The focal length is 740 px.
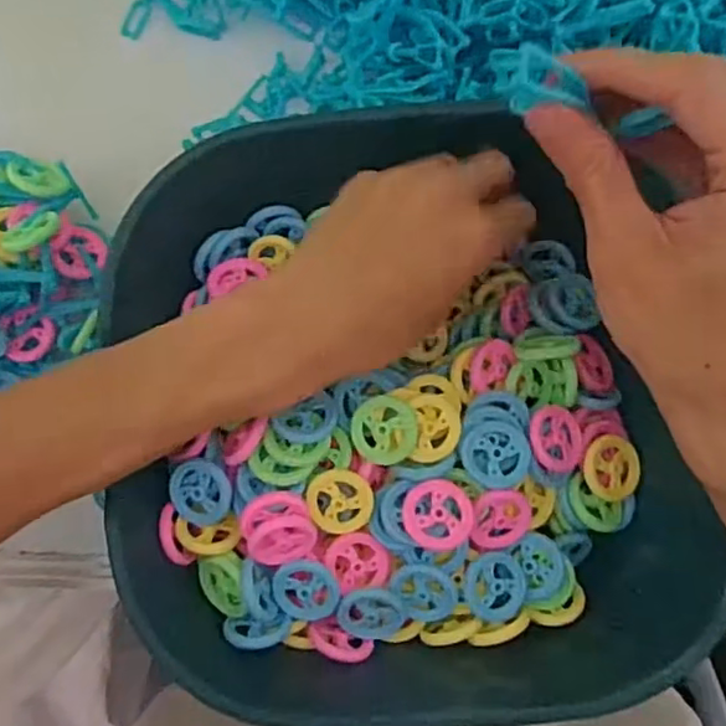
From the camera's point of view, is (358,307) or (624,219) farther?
(358,307)

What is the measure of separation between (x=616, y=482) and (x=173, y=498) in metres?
0.201

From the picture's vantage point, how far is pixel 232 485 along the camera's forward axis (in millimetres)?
318

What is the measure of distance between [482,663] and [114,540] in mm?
169

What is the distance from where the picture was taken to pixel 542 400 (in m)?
0.357

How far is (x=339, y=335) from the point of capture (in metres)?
0.287

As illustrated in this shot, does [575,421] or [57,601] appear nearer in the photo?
[575,421]

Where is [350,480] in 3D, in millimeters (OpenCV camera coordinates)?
(-6, 52, 324)

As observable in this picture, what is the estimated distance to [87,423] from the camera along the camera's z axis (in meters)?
0.278

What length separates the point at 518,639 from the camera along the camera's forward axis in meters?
0.331

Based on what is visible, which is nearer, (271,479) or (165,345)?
(165,345)

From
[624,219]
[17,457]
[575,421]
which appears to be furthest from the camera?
[575,421]

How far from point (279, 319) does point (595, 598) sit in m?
0.192

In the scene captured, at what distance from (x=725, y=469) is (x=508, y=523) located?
4.00 inches

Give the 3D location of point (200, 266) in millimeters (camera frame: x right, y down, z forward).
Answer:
(-80, -47, 356)

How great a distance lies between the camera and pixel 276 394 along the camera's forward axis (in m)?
0.289

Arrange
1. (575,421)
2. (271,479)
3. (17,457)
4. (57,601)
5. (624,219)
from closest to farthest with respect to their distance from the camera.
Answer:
(624,219), (17,457), (271,479), (575,421), (57,601)

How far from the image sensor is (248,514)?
308 mm

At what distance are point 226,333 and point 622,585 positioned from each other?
0.210 meters

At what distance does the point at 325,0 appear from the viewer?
404 mm

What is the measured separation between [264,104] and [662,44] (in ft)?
0.670

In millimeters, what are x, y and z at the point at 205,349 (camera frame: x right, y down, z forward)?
(-61, -5, 282)

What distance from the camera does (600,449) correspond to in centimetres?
34.3
